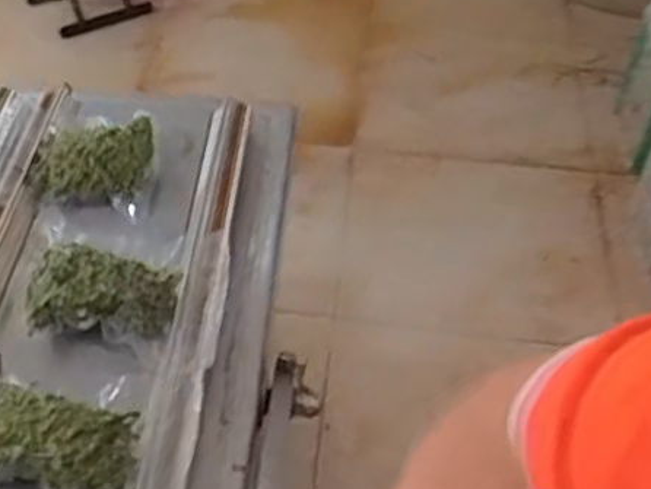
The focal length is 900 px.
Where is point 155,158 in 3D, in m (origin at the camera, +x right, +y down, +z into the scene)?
(-0.177, -0.088, 0.934)

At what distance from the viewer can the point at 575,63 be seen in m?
2.671

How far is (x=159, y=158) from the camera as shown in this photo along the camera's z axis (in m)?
0.937

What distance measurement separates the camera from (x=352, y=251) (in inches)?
79.38

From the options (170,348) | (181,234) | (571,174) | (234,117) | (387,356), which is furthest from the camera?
(571,174)

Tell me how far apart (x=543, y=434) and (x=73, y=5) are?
253.9 centimetres

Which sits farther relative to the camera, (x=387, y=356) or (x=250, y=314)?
(x=387, y=356)

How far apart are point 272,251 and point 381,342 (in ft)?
3.118

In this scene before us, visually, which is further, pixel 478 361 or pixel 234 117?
pixel 478 361

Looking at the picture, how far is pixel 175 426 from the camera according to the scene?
724 mm

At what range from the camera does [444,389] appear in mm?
1849

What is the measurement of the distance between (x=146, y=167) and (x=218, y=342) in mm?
222

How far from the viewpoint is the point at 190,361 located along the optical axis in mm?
754

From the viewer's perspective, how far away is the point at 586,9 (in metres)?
2.752

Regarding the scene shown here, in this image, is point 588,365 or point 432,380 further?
point 432,380

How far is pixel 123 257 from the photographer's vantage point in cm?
81.4

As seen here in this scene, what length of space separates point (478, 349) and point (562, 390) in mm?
1594

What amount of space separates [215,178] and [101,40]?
183.3cm

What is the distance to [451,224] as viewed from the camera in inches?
84.37

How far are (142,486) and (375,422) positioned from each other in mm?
1090

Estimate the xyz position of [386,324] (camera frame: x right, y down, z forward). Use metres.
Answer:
(0.124, 0.170, 1.900)

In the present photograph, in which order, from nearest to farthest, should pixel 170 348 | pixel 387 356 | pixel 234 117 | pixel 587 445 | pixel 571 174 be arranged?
pixel 587 445 → pixel 170 348 → pixel 234 117 → pixel 387 356 → pixel 571 174

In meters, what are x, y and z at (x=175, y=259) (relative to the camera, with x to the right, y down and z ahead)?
(-0.142, 0.014, 0.848)
